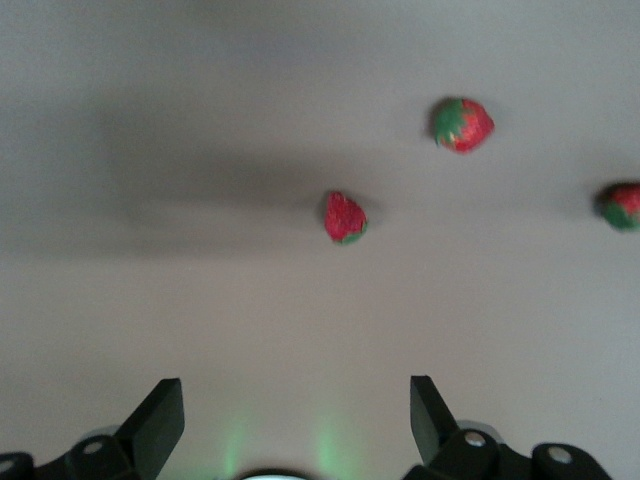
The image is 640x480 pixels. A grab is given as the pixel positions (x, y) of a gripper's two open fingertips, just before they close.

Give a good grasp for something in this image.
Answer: [[422, 149], [496, 91]]

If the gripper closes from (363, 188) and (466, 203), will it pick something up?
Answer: No

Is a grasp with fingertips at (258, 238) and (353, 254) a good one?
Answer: No

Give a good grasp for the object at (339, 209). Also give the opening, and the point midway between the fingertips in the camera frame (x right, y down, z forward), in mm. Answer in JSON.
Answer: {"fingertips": [[310, 221], [380, 216]], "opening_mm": 51, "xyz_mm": [17, -16, 280]}

